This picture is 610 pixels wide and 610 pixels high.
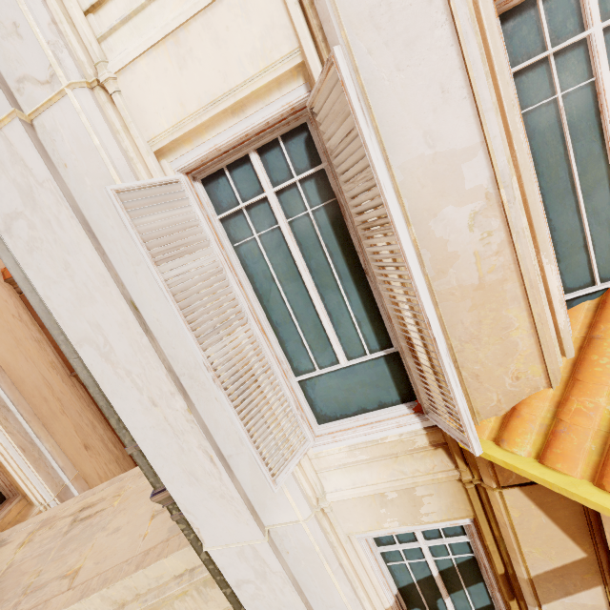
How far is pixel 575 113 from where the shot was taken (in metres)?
1.97

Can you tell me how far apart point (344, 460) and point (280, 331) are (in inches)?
54.0

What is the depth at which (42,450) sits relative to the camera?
7379 mm

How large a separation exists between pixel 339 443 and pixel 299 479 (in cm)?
50

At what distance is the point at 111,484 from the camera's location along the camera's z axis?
18.7 ft

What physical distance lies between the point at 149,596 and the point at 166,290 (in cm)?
393

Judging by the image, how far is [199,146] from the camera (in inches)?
88.3

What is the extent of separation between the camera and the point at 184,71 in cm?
201

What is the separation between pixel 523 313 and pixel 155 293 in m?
2.60

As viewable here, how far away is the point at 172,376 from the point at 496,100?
9.47 ft

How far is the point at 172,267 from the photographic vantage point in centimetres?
218

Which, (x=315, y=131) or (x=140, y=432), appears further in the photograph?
(x=140, y=432)

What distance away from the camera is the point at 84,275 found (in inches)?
90.2

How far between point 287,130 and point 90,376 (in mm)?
2699

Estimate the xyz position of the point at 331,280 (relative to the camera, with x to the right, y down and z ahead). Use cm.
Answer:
(22, -20, 257)

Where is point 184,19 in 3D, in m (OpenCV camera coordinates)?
(-0.75, -1.78, 1.91)

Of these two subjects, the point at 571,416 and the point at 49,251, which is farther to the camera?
the point at 49,251

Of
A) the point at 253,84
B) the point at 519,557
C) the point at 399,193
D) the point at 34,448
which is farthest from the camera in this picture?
the point at 34,448

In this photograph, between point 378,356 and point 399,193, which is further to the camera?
point 378,356

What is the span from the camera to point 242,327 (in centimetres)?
249

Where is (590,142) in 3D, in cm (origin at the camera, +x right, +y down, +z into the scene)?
(187, -107, 200)

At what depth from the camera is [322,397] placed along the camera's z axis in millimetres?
2934

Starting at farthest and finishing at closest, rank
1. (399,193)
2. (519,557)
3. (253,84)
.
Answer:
(519,557) > (253,84) > (399,193)
